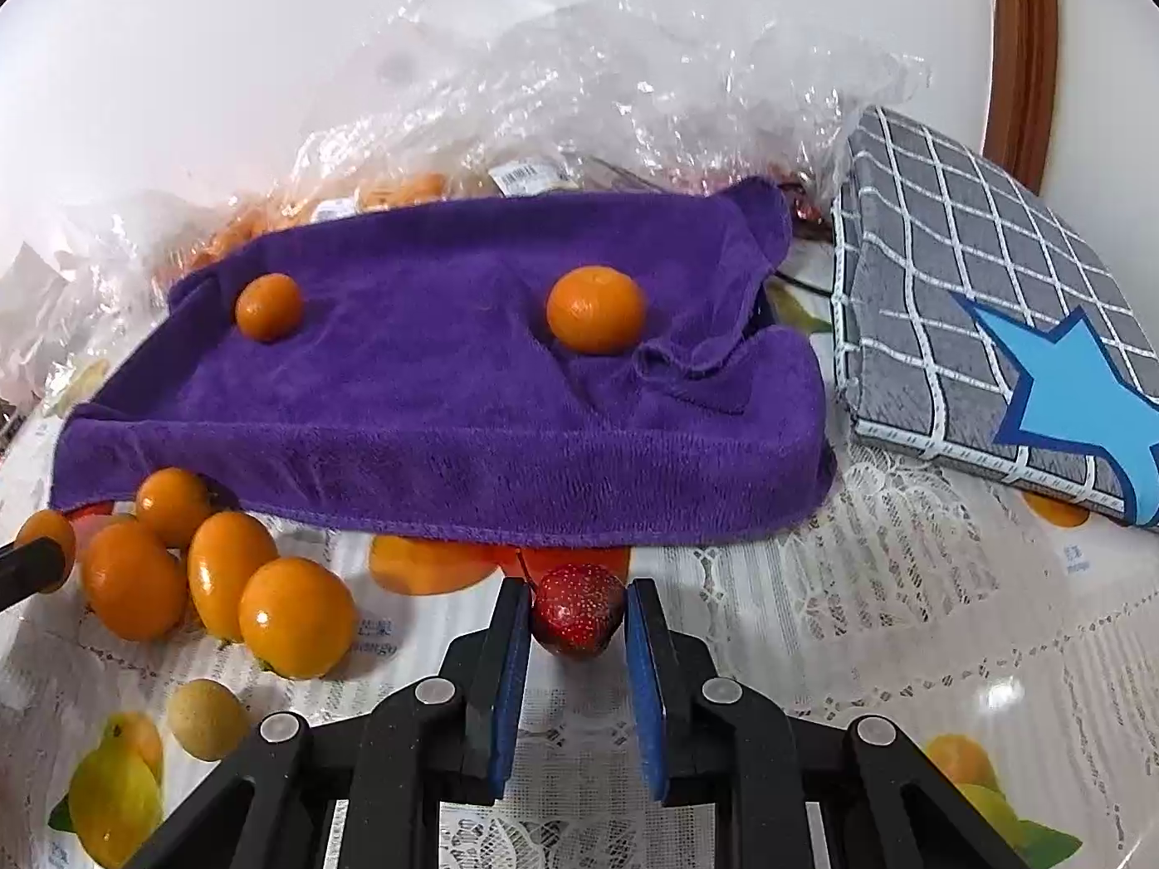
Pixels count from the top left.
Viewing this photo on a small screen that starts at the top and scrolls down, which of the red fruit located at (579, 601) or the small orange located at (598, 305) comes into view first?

The small orange

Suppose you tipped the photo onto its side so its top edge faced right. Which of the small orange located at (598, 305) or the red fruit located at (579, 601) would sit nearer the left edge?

The red fruit

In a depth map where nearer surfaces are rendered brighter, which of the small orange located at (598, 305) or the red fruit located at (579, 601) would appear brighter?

The red fruit

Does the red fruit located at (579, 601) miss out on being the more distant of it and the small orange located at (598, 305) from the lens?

Yes

